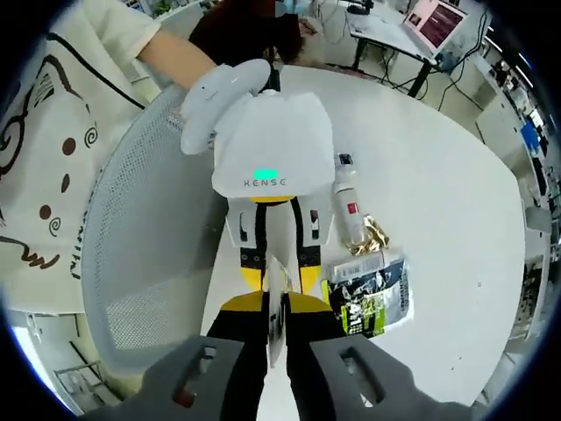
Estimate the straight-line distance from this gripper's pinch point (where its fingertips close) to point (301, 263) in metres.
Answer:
0.044

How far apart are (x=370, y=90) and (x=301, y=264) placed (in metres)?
0.450

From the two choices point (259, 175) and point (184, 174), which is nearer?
point (259, 175)

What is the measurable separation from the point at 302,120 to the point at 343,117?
1.026 ft

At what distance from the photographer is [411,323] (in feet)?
0.709

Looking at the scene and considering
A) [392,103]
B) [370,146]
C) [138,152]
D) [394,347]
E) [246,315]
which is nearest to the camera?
[246,315]

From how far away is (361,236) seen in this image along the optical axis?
237 millimetres

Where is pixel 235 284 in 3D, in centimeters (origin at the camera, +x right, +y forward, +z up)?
(-6.3, 25.8, -11.0)

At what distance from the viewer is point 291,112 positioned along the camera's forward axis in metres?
0.077

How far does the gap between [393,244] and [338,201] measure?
0.120 metres

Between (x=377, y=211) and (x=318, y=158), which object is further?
(x=377, y=211)

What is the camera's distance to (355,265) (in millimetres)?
225

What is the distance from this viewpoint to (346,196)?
25.7 cm

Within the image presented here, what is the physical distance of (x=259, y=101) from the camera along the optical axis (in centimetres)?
7.4

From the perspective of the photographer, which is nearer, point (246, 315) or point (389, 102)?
point (246, 315)

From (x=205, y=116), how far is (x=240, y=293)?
24.8 cm

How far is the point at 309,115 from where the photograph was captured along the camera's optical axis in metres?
0.086

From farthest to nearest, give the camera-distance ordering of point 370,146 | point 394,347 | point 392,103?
point 392,103
point 370,146
point 394,347

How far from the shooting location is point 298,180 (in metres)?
0.079

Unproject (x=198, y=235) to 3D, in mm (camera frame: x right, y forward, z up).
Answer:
(-158, 349, -49)

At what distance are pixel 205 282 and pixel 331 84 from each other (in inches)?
21.64

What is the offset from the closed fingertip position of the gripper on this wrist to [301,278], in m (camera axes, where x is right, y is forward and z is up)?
(0.013, 0.046, -0.011)

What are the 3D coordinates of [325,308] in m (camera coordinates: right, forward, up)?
(0.024, 0.082, -0.048)

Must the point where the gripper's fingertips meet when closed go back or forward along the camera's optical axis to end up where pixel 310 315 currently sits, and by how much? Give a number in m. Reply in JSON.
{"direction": "back", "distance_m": 0.051}

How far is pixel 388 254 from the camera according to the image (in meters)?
0.230

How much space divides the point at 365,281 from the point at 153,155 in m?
0.356

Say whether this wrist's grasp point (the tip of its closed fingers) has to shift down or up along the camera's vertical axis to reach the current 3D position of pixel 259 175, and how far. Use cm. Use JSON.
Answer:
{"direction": "up", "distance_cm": 7.0}
